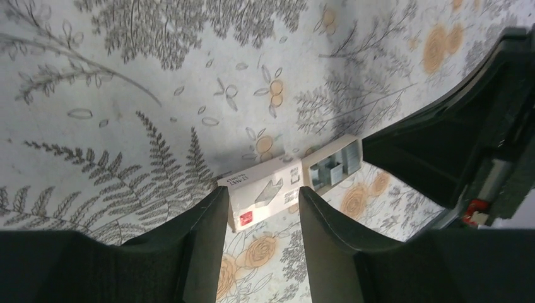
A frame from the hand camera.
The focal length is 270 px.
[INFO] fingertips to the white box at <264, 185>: 0.015 m
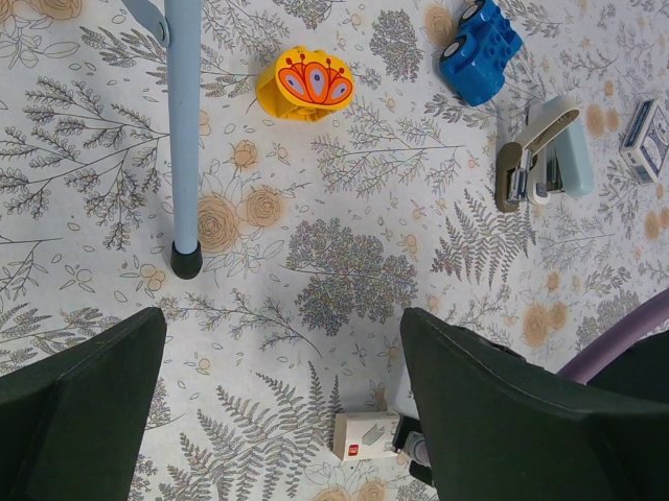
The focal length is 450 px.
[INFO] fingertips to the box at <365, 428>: 0.231 m
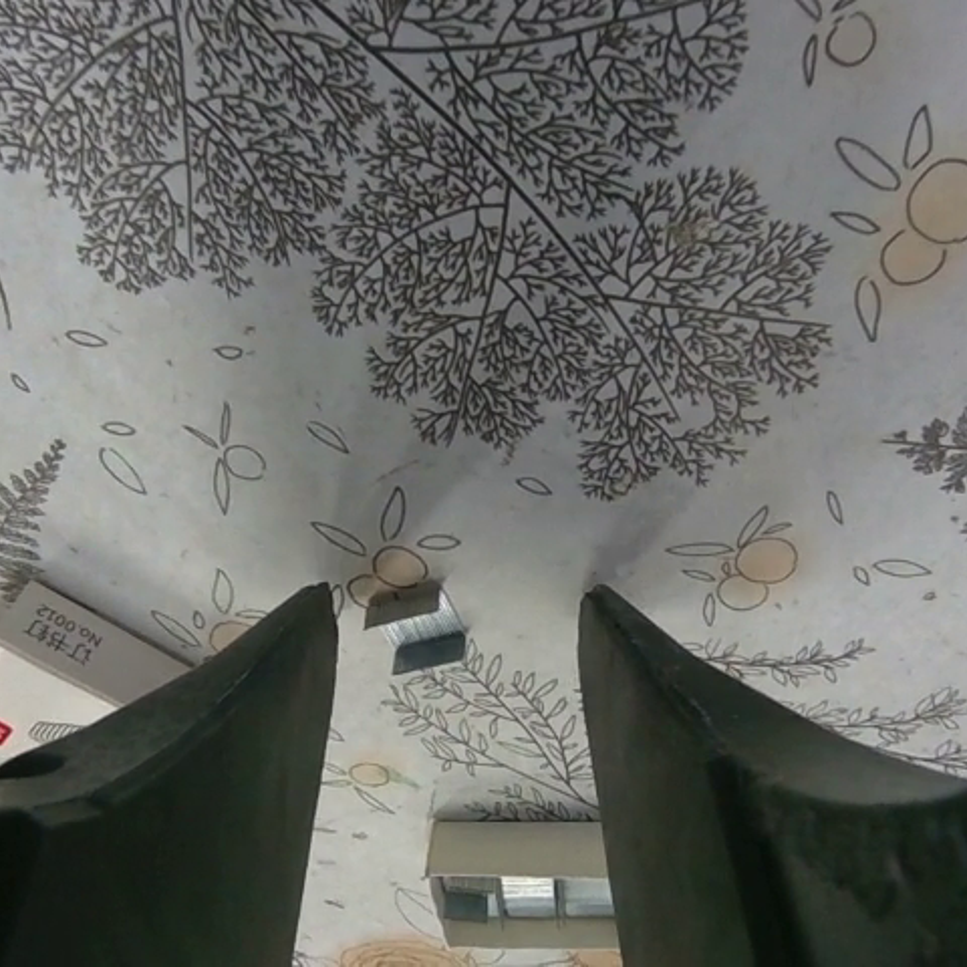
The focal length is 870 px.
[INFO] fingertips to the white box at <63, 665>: 0.069 m
